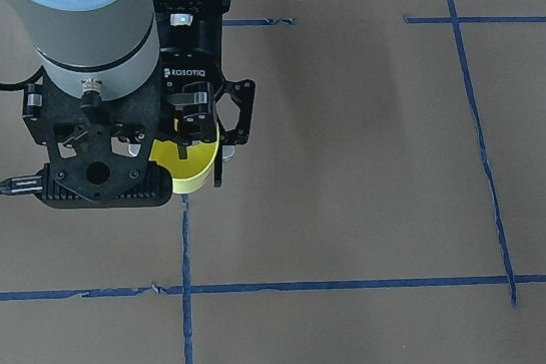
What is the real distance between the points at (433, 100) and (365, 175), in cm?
15.9
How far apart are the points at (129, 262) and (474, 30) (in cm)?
60.4
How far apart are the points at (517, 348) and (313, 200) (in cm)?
30.2
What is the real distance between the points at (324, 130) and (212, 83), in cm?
29.6
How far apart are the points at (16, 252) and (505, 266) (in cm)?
60.7
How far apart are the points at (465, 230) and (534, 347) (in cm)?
16.3
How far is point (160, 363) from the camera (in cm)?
80.1
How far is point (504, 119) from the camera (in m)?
0.959
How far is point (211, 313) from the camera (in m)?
0.820
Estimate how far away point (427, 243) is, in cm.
87.8
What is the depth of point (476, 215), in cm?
89.3
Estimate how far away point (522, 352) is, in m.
0.820
